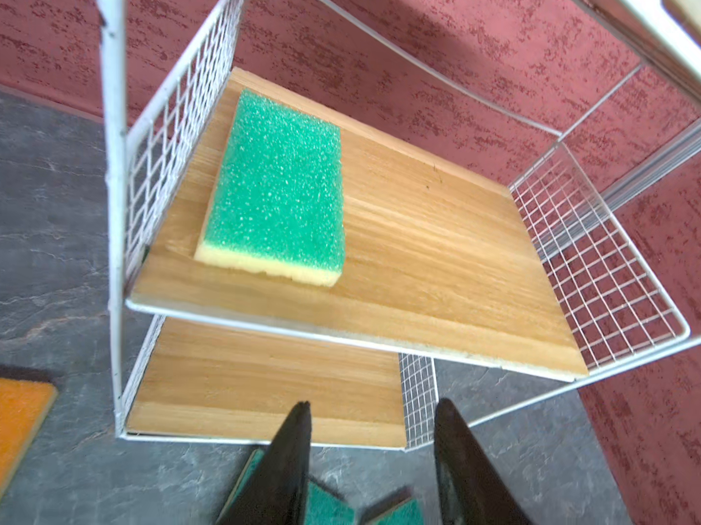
TCP correction for the rectangular green sponge @ 273,223 - 0.047 metres to the left, 0.017 metres up
approach-axis distance from the gripper tips to the rectangular green sponge @ 273,223 - 0.087 metres
